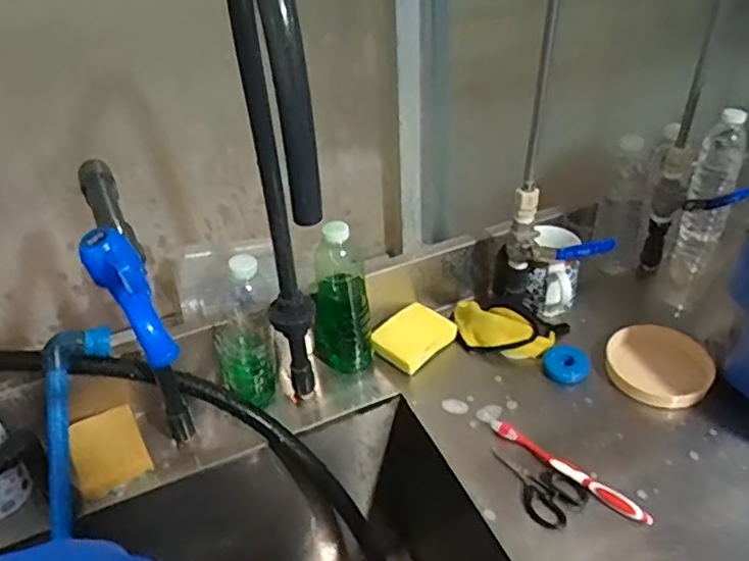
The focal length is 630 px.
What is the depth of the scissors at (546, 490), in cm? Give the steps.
Opposite edges: (492, 451), (581, 511)
Real size parallel to the image plane ≈ 11.5 cm
Size in the image = √((581 - 492)² + (511 - 451)²) = 107 px
Distance = focal length · real size / size in the image = 630 · 11.5 / 107 = 67.7 cm
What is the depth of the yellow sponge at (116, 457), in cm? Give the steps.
Opposite edges: (92, 415), (120, 487)
Real size parallel to the image plane ≈ 8.8 cm
Size in the image = √((120 - 92)² + (487 - 415)²) = 77 px
Distance = focal length · real size / size in the image = 630 · 8.8 / 77 = 72.0 cm
